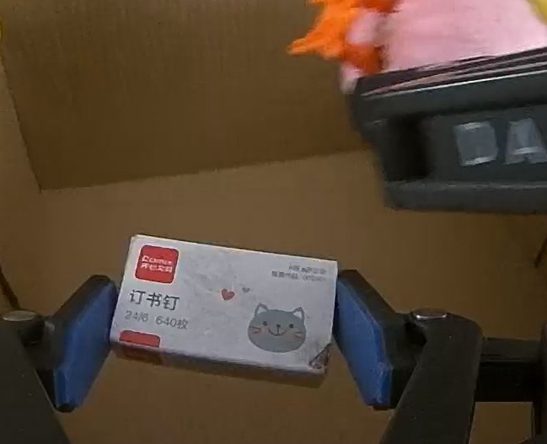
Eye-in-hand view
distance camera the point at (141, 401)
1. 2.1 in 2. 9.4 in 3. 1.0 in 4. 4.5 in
2.
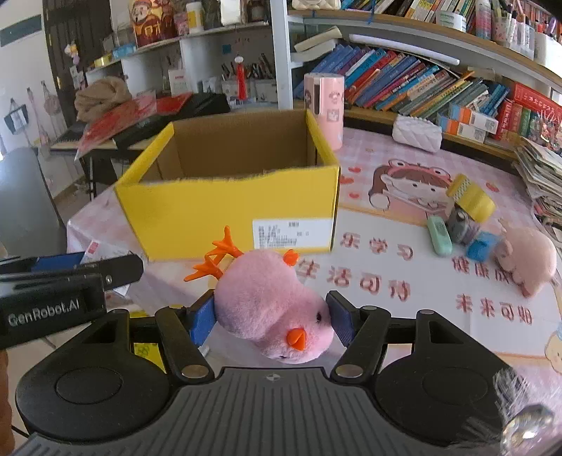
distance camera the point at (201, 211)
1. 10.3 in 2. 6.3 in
1.
